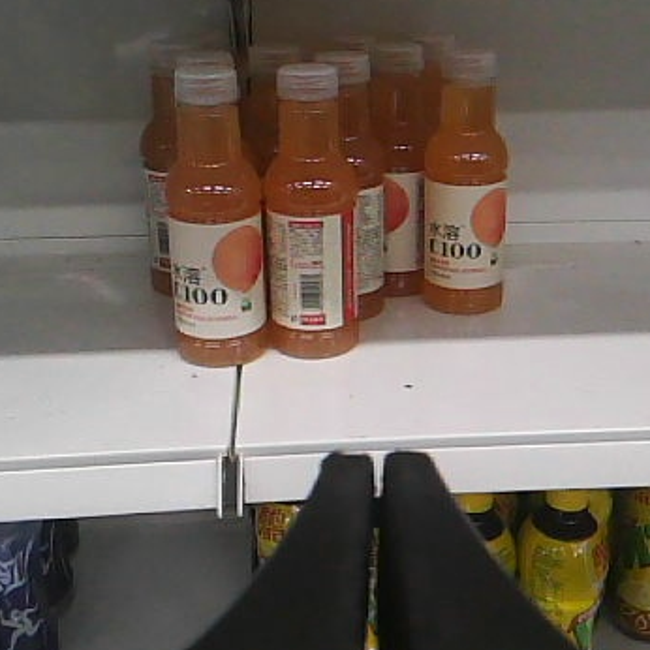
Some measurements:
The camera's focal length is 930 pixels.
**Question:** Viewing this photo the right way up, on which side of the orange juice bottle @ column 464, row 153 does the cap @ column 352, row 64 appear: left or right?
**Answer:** Left.

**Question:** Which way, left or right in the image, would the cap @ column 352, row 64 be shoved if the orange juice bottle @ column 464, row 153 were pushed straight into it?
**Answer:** Left.

